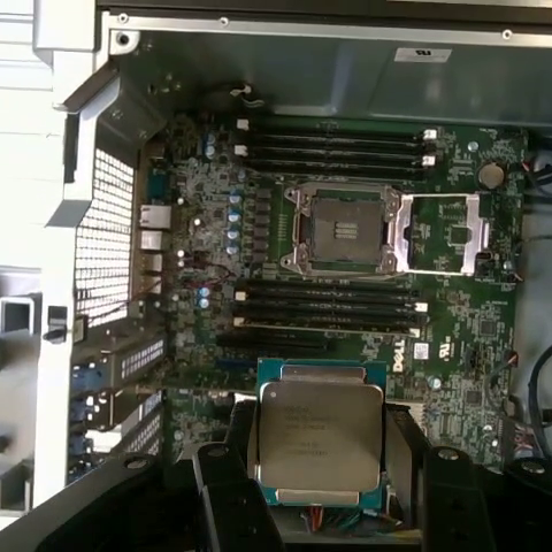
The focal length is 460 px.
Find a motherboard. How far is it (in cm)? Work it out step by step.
Pixel: (347, 240)
Edges: (157, 286), (515, 294)
Apparent span = sqrt((515 - 157)^2 + (294 - 286)^2) = 358 px
True span ≈ 29.4 cm
Distance = focal length * true span / apparent span = 460 * 29.4 / 358 = 37.8 cm
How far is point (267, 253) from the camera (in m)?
0.37
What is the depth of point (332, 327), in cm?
37.4
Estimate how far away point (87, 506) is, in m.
0.09
